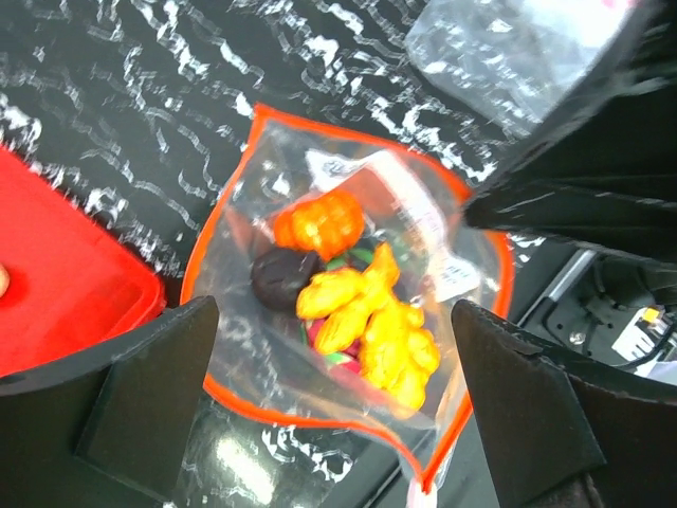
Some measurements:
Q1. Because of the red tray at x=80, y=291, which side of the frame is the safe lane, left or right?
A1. right

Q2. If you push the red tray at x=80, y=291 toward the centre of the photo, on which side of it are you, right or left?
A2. left

